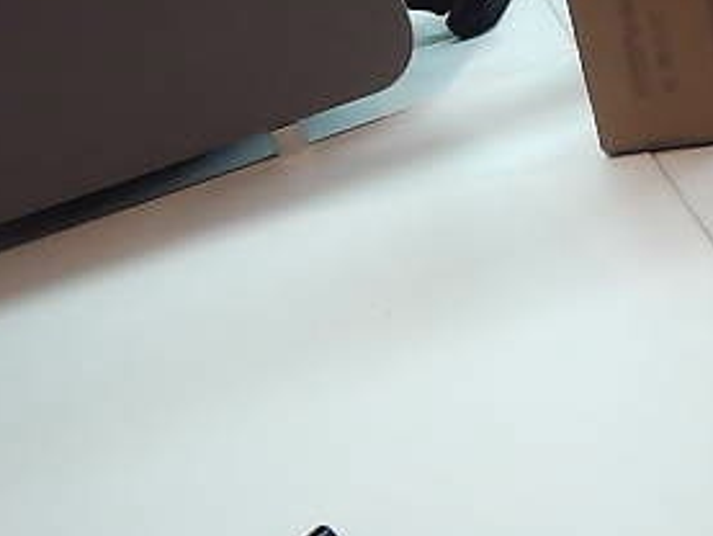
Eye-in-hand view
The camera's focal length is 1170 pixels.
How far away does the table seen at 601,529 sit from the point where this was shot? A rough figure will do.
Around 35 centimeters
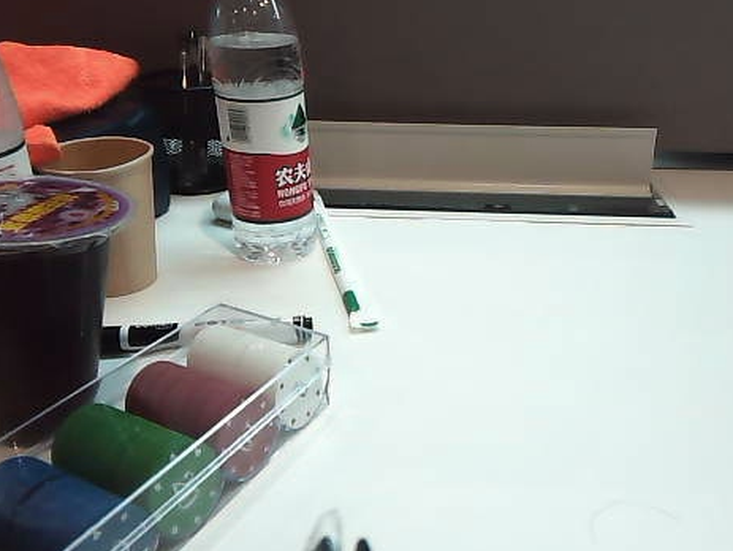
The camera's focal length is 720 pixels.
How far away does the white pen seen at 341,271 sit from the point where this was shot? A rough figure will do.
Around 53 centimeters
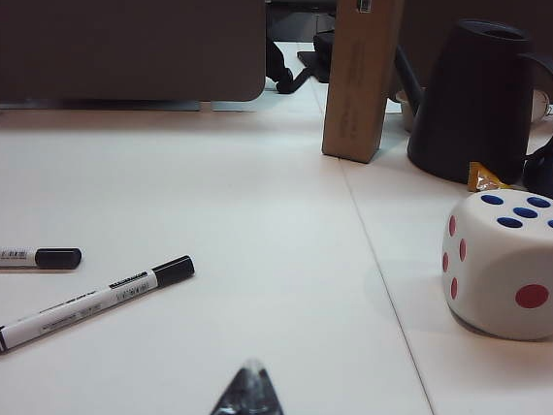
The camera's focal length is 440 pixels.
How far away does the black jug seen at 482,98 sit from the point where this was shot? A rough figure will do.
Around 51 centimeters
